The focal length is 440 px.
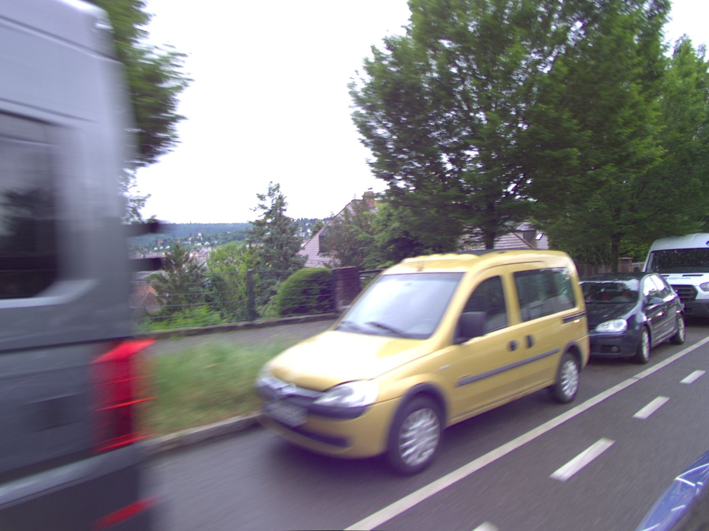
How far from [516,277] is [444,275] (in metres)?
0.80

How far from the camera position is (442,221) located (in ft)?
30.6

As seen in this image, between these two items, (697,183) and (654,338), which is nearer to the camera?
(654,338)

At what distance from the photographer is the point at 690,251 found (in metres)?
12.9

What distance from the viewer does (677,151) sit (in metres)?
12.6

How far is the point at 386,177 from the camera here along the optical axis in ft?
29.0

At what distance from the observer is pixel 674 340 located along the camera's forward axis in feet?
30.3

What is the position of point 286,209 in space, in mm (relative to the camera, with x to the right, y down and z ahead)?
(-4649, -3660, 29757)

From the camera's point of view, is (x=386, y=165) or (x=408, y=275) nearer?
(x=408, y=275)

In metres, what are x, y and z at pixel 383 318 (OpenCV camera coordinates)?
(0.34, 0.60, 5.22)

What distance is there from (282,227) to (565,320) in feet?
74.3

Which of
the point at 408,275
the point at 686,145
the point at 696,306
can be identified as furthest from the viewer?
the point at 686,145

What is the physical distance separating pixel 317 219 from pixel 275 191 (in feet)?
92.4

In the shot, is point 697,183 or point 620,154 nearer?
point 620,154

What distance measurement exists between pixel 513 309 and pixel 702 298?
9038mm

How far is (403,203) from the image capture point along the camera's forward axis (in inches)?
394

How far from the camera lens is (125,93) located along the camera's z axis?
1.94m

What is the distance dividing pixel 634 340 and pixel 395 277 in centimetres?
447

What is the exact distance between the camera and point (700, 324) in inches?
454

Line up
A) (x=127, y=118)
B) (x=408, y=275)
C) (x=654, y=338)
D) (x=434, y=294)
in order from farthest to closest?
(x=654, y=338) → (x=434, y=294) → (x=408, y=275) → (x=127, y=118)

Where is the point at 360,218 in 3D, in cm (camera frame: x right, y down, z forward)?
(26, -233, 2252)

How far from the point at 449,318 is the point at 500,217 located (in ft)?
11.2

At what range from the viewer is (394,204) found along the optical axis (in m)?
9.84
